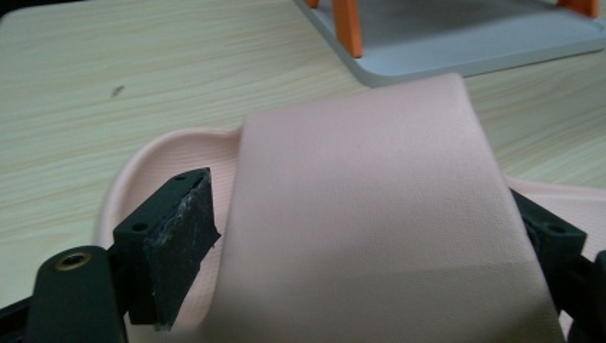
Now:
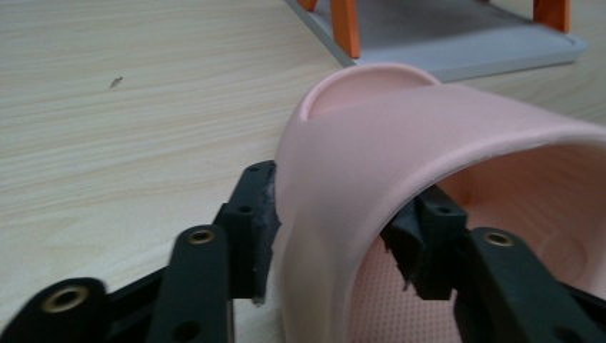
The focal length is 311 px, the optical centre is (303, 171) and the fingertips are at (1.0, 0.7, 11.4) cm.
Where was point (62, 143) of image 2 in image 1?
[62, 156]
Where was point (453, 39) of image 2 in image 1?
[465, 31]
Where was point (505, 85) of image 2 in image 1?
[523, 78]
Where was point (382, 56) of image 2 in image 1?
[385, 54]
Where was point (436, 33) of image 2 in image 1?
[447, 25]
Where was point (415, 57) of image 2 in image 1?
[420, 54]
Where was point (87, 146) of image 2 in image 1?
[86, 158]
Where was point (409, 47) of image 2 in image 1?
[415, 43]
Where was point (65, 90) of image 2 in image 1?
[68, 101]
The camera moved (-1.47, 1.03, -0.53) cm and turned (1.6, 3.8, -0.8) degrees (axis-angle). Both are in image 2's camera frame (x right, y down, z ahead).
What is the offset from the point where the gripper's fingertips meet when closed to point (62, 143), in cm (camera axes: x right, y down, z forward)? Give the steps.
Same point in image 1: (62, 156)
Lens distortion: small
Without the rotation = (62, 156) rotated by (-1.6, -3.8, 0.8) degrees = (28, 160)
Shift in x = 28 − 62 = -34 px
Pixels from centre = 28 − 303 = -275 px
Depth = (focal length × move right − pixels from centre × move ahead) ÷ shift = (311 × (-1.47) − (-275) × (-0.53)) ÷ (-34) = (-457.17 − 145.75) ÷ (-34) = -602.92 ÷ (-34) = 17.7 cm
Right of the camera ≈ -13.9 cm
Down from the camera ≈ -1.6 cm
Offset = (right, down, depth) − fingertips = (-13.9, -1.6, 17.7) − (1.0, 0.7, 11.4) = (-14.9, -2.3, 6.3) cm
Between the fingers? no
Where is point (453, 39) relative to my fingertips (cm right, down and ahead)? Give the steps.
Same point in image 1: (465, 31)
Lens distortion: small
Without the rotation = (465, 31) rotated by (-1.6, -3.8, 0.8) degrees = (440, 48)
Shift in x = 440 − 453 = -13 px
Pixels from centre = 440 − 303 = 137 px
Depth = (focal length × move right − pixels from centre × move ahead) ÷ shift = (311 × (-1.47) − 137 × (-0.53)) ÷ (-13) = (-457.17 − (-72.61)) ÷ (-13) = -384.56 ÷ (-13) = 29.6 cm
Right of the camera ≈ 14.4 cm
Down from the camera ≈ -12.7 cm
Offset = (right, down, depth) − fingertips = (14.4, -12.7, 29.6) − (1.0, 0.7, 11.4) = (13.4, -13.4, 18.2) cm
Between the fingers? no
